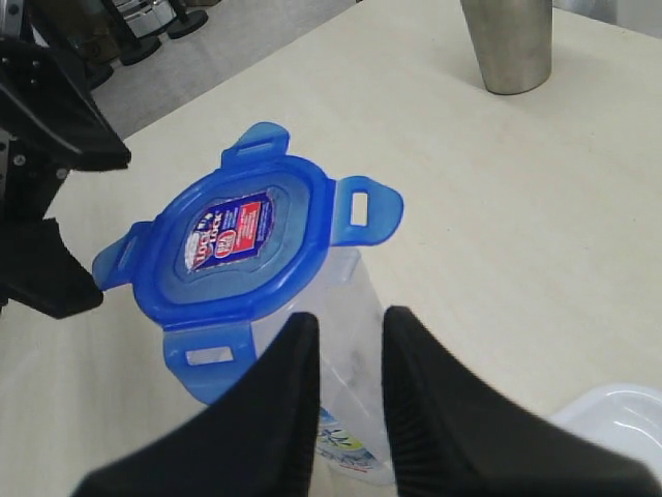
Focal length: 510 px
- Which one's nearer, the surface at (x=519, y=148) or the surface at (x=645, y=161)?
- The surface at (x=645, y=161).
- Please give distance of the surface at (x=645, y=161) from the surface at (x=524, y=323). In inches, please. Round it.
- Approximately 6 inches.
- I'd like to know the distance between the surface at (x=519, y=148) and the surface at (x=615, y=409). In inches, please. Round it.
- Approximately 9 inches.
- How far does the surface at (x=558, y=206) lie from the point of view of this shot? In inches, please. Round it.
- Approximately 15 inches.
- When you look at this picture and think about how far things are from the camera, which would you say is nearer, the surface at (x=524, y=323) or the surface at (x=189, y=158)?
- The surface at (x=524, y=323).
